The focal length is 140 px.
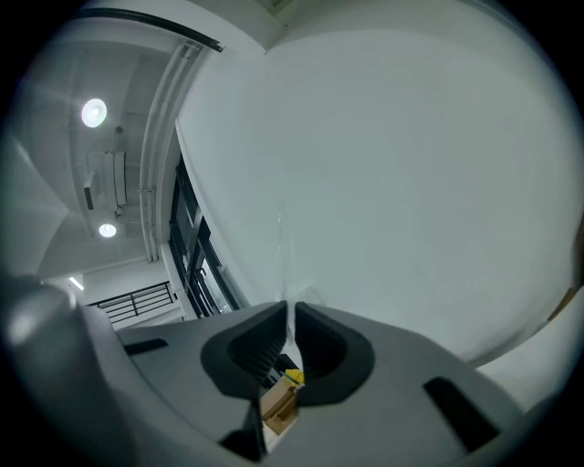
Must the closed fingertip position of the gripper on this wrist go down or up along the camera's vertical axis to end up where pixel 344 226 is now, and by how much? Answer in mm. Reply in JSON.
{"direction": "up", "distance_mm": 72}

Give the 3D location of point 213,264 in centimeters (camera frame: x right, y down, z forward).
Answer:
(-104.9, 41.5, 164.3)

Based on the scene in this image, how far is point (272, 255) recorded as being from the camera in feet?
2.041

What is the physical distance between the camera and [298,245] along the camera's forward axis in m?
0.538

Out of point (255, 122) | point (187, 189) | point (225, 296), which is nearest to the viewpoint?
point (255, 122)

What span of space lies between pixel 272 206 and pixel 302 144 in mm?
279

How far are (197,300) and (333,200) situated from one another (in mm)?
3351

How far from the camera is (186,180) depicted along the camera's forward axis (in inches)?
87.50

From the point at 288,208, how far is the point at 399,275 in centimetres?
45.4

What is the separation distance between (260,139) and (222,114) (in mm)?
552

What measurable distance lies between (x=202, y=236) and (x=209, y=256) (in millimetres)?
327

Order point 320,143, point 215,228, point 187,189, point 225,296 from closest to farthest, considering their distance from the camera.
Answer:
point 320,143
point 215,228
point 225,296
point 187,189

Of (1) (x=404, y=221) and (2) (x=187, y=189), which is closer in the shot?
(1) (x=404, y=221)

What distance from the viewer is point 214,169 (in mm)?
822

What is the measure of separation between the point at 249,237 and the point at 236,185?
0.296 metres

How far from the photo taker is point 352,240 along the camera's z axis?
0.423 metres

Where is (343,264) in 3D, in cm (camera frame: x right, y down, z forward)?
(17.4, 11.1, 45.0)

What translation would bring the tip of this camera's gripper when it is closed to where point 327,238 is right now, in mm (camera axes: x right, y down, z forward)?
(127, -32, 364)

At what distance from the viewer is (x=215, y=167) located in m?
0.812

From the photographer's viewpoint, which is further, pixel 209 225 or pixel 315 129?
pixel 209 225

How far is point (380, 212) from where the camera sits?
1.204 ft

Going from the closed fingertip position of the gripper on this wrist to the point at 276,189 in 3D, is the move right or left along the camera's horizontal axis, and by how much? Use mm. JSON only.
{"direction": "left", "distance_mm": 59}

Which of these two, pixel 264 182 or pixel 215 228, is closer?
pixel 264 182

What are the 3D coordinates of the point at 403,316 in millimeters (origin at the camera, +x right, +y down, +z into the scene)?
(373, 284, 344)

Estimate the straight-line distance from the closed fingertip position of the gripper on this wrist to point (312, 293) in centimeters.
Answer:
46.6

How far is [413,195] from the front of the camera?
306mm

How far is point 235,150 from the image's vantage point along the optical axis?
2.230ft
